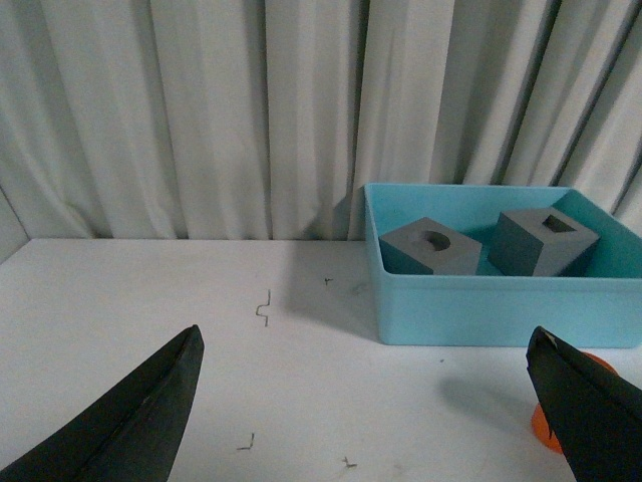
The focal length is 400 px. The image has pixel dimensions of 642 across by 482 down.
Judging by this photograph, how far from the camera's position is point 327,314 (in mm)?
501

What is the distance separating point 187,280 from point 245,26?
332mm

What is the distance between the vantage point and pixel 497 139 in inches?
22.21

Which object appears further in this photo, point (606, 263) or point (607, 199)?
point (607, 199)

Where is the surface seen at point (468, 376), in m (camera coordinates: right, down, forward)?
(0.157, 0.137, 0.423)

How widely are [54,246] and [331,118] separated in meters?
0.472

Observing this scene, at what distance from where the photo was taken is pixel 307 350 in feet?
1.478

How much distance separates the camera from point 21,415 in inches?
14.83

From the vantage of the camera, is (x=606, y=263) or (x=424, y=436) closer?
(x=424, y=436)

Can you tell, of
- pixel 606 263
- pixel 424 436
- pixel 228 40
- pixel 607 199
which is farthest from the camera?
pixel 607 199

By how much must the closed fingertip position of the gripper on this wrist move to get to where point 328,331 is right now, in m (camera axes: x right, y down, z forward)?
(0.000, 0.079, 0.374)

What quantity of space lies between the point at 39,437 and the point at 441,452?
1.183 ft

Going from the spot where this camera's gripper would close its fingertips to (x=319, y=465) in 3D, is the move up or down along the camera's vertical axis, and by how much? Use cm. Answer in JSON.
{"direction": "down", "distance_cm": 16.4}

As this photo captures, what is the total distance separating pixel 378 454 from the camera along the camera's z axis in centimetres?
34.8

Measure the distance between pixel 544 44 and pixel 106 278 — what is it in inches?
25.88

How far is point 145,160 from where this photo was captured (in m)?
0.561

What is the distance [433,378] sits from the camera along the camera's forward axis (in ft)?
1.379

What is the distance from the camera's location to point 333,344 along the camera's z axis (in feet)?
1.505

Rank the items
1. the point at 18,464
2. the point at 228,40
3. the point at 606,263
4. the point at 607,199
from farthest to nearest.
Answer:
the point at 607,199
the point at 606,263
the point at 228,40
the point at 18,464

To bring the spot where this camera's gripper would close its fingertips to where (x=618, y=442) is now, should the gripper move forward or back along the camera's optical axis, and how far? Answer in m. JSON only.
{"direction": "back", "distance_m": 0.029}

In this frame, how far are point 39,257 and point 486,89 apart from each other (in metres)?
0.683

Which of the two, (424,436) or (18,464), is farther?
(424,436)

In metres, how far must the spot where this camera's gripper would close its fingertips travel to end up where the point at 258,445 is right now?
0.301

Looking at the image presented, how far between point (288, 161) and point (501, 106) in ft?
0.972

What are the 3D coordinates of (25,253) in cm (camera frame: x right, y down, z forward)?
(-45.0, 1.0, 60.5)

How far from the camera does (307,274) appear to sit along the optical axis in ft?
1.871

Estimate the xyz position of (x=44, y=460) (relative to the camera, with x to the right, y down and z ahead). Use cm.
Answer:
(-4.2, 3.2, 6.0)
